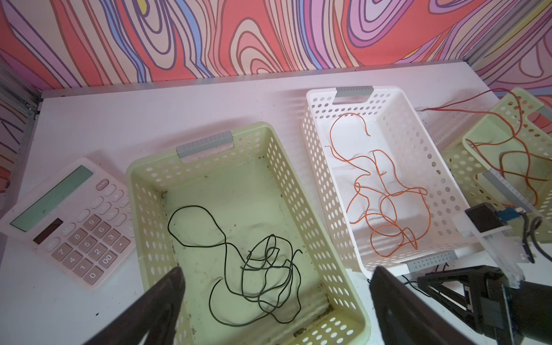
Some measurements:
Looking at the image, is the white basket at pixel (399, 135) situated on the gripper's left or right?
Right, as far as I can tell.
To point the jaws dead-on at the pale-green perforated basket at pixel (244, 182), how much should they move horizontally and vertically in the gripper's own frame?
Move the gripper 5.6 centimeters left and 8.9 centimeters down.
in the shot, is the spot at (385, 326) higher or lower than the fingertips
In the shot, the spot at (385, 326) appears lower than the fingertips.
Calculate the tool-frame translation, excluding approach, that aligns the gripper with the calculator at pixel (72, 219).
In the gripper's frame, pointing the fingers straight at the calculator at pixel (72, 219) calls for a shift of 28.6 centimeters left and 9.2 centimeters down.
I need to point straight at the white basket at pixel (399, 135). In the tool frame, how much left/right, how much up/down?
The alignment correction needed for the white basket at pixel (399, 135) in the gripper's own frame is 25.5 centimeters right and 3.2 centimeters down.
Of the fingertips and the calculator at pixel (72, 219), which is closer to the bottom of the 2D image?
The fingertips are closer to the bottom edge than the calculator at pixel (72, 219).
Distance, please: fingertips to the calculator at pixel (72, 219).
33.7 centimeters.
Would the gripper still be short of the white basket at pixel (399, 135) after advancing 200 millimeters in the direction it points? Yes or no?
Yes
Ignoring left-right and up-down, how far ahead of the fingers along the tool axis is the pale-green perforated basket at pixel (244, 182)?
Close to 24.1 centimeters.
